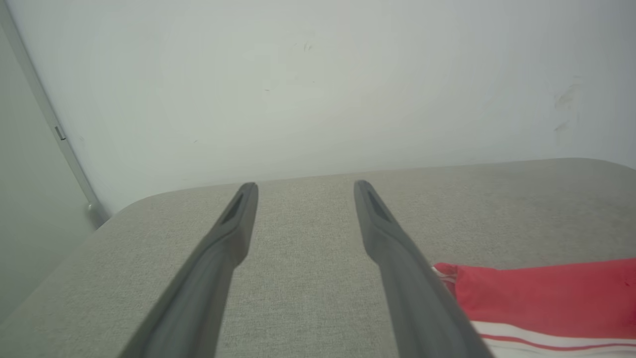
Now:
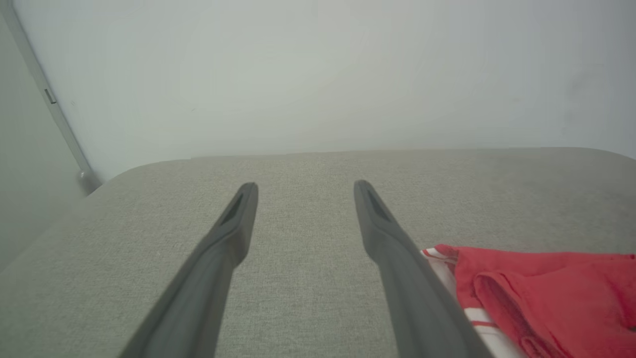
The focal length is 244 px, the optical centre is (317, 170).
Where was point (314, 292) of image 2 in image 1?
[318, 316]
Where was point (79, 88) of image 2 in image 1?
[88, 125]
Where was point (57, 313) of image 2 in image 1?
[74, 347]
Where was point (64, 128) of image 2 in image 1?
[73, 163]
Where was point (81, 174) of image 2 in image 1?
[89, 206]
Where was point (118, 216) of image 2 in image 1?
[128, 248]
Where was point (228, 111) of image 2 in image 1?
[230, 140]
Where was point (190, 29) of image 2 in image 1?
[192, 67]
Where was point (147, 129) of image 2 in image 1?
[153, 160]
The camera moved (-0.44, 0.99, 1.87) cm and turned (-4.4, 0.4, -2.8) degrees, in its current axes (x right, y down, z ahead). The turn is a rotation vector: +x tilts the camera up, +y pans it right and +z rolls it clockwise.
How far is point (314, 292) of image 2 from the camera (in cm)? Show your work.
Same point in image 1: (318, 316)
Lens distortion: small
With the camera's turn undone = (318, 316) rotated by (4.4, -0.4, 2.8) degrees = (310, 291)
Disparity in x = 310 - 314 = -4 px, too small to triangulate
Depth ≈ 21.9 cm
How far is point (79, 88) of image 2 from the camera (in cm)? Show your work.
Same point in image 1: (88, 125)
Lens distortion: too large to triangulate
Depth ≈ 57.5 cm
